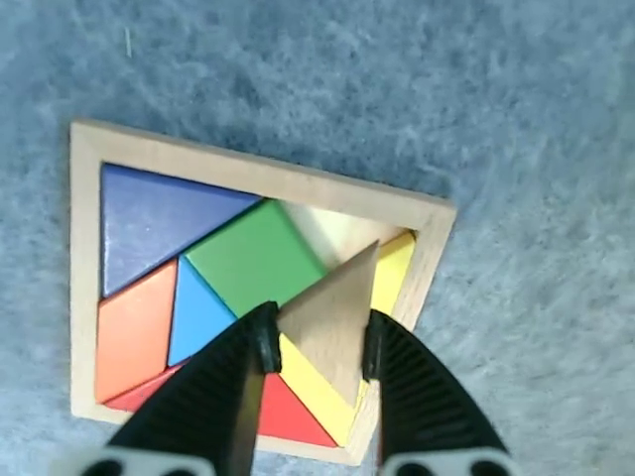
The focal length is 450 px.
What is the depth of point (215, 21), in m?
0.127
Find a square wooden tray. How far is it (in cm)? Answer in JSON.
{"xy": [84, 247], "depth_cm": 14.8}
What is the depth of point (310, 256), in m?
0.149
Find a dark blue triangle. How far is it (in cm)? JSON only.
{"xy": [148, 222], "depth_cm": 14.3}
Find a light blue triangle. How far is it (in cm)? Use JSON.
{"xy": [197, 311], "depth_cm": 15.6}
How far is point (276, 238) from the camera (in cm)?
14.4
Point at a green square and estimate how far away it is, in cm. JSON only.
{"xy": [253, 259], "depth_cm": 14.7}
